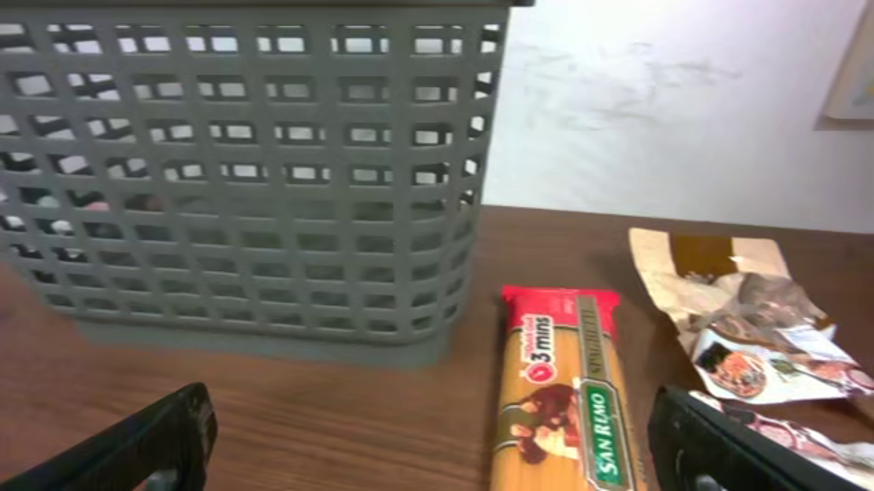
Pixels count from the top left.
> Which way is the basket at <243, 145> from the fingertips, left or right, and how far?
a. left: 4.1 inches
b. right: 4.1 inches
a.
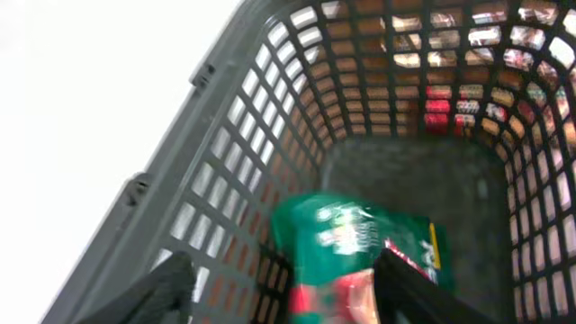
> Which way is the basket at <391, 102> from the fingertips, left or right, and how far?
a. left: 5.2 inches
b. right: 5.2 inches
b.
